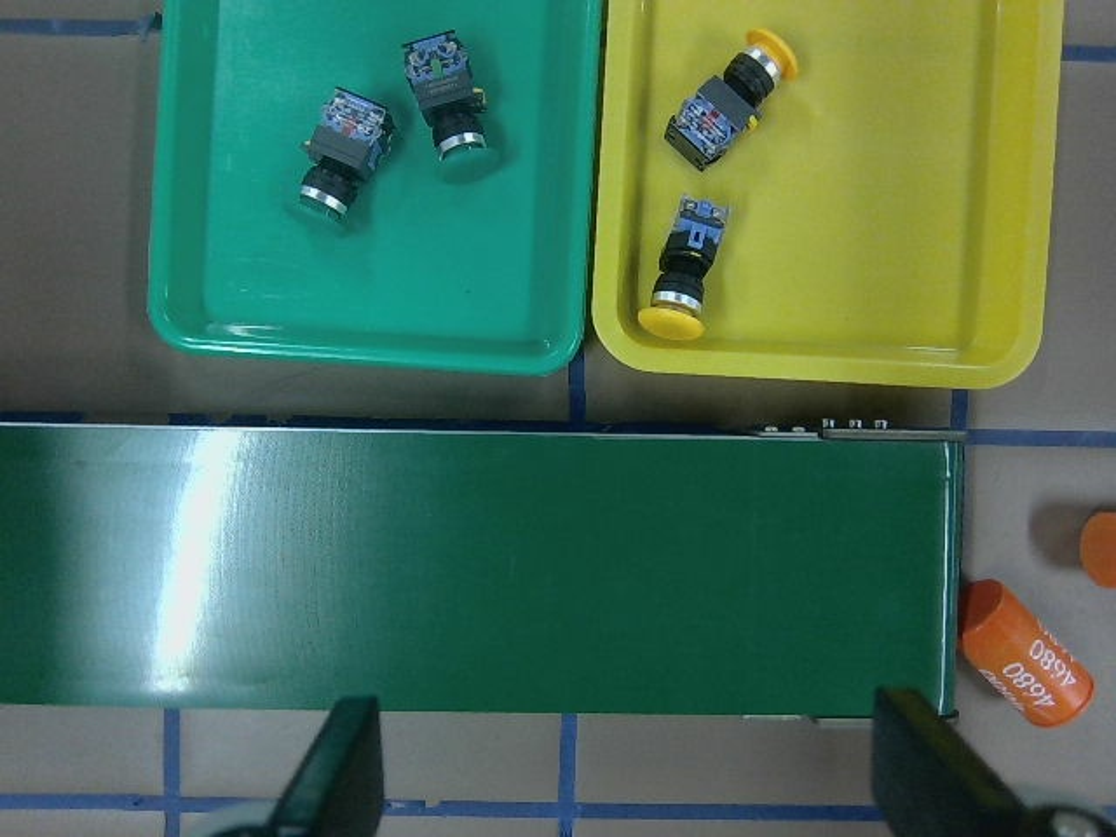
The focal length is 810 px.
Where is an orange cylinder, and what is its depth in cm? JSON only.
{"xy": [1017, 654], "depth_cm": 47.9}
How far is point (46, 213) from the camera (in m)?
0.487
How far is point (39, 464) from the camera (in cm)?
42.8
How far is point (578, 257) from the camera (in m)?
0.469
